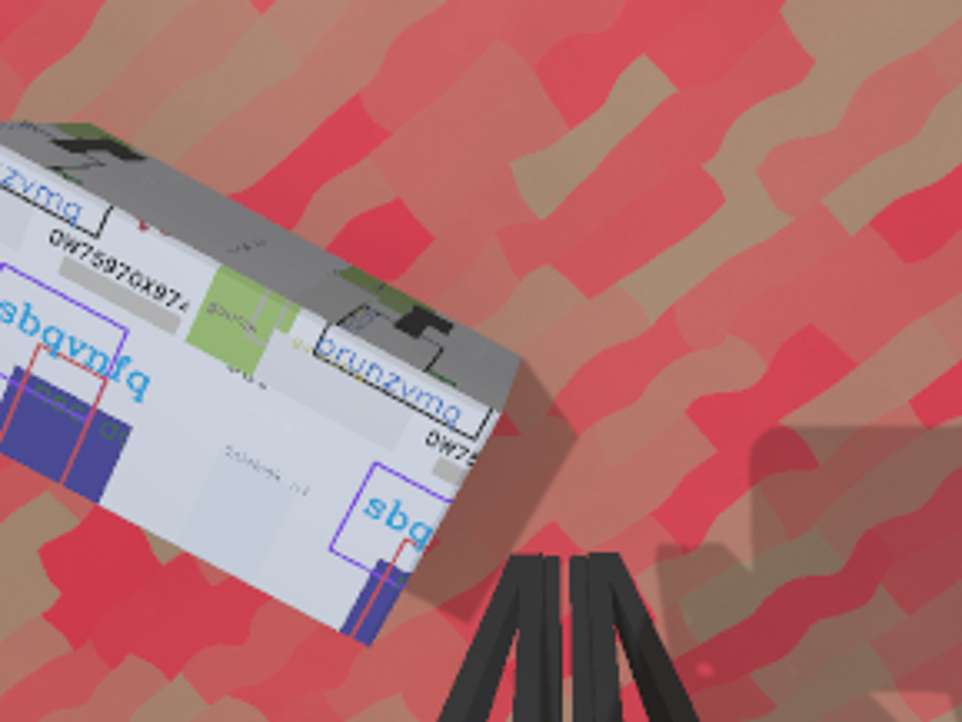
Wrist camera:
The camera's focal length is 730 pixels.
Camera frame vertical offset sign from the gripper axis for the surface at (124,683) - Down
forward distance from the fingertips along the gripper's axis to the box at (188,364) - 3.1 centimetres
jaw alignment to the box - 5.3 centimetres to the left, 0.5 centimetres up
